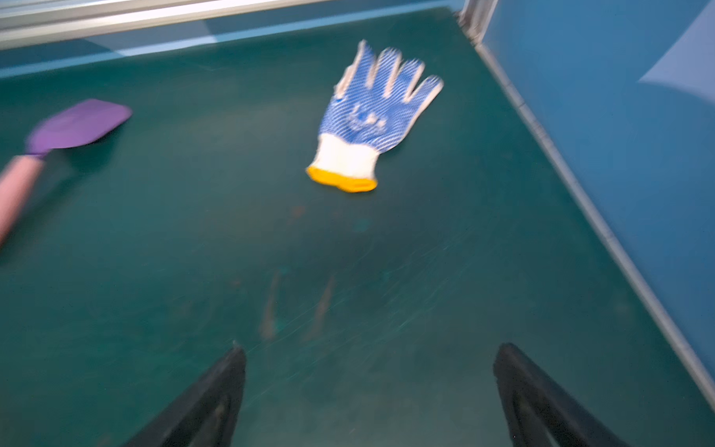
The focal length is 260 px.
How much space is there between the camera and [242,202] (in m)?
0.283

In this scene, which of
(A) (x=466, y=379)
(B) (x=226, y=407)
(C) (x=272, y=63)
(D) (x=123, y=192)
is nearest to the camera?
(B) (x=226, y=407)

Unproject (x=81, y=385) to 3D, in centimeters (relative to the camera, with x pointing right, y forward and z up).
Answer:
(-21.8, 22.2, -12.0)

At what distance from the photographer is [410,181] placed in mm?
294

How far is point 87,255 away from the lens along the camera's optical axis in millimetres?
261

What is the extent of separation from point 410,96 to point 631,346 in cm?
32.6

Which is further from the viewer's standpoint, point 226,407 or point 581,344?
point 581,344

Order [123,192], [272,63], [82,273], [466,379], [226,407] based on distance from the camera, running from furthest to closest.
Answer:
1. [272,63]
2. [123,192]
3. [82,273]
4. [466,379]
5. [226,407]

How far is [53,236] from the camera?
0.878ft

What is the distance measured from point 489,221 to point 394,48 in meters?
0.276

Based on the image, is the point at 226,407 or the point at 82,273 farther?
the point at 82,273

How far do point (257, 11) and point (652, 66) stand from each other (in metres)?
0.457

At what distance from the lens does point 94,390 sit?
0.220 metres

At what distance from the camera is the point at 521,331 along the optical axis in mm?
237

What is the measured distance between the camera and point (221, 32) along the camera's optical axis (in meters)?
0.376

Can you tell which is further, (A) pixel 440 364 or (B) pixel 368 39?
(B) pixel 368 39

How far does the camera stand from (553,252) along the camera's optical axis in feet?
0.870

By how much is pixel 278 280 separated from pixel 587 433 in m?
0.231

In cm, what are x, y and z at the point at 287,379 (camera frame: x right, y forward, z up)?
(-5.7, 22.3, -11.8)

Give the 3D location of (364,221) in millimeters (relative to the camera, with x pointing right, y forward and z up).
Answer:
(8, 276, 3)

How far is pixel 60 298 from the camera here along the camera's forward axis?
0.806 ft

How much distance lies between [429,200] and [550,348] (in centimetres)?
16.6

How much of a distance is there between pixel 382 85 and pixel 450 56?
134mm
